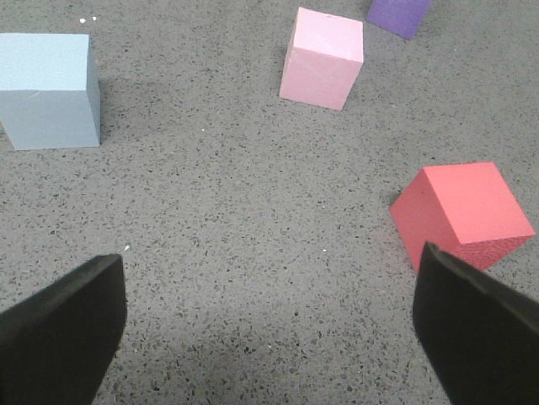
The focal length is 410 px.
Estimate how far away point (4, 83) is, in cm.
27.1
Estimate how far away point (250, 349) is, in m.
0.262
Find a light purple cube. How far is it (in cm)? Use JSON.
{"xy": [397, 16], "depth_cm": 47.5}
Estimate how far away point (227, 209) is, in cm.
31.7
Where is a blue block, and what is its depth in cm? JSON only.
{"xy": [49, 89], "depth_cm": 27.5}
